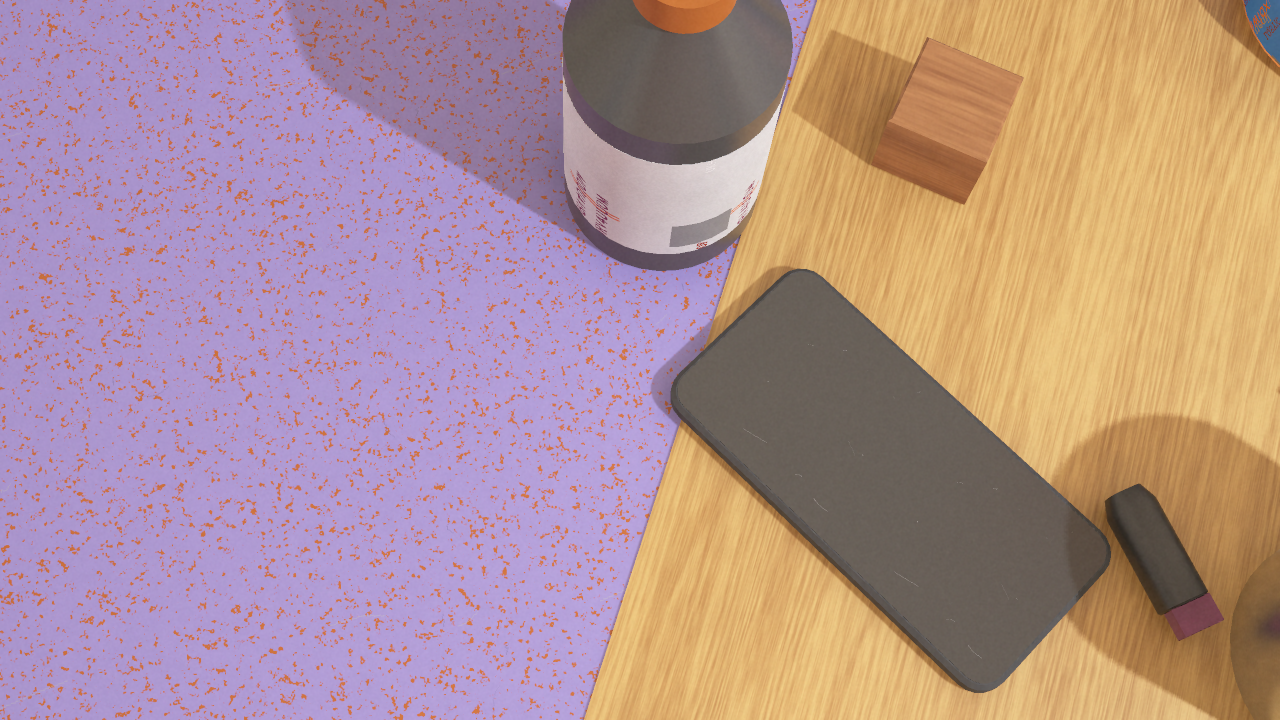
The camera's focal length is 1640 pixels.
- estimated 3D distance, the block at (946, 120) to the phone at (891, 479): 120 mm
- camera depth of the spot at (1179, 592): 512 mm
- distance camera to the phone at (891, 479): 528 mm
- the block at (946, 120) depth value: 541 mm
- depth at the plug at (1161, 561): 515 mm
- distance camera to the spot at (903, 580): 517 mm
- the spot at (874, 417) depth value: 534 mm
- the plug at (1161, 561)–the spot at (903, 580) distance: 81 mm
